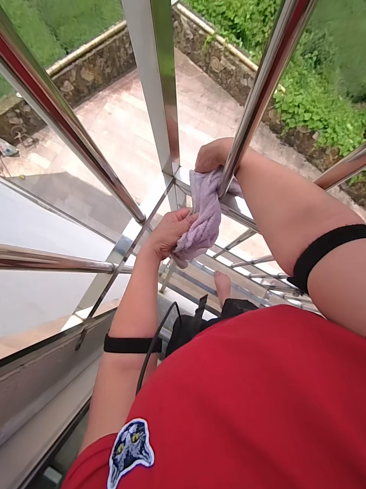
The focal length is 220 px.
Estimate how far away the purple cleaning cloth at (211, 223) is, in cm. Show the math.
Edge pixels: (206, 173), (185, 268)
Physical span ≈ 20.0 cm
Span in pixels = √((206 - 185)² + (268 - 173)²) = 97 px
Distance from the camera = focal length × physical span / span in pixels = 220 × 20.0 / 97 = 45.4 cm
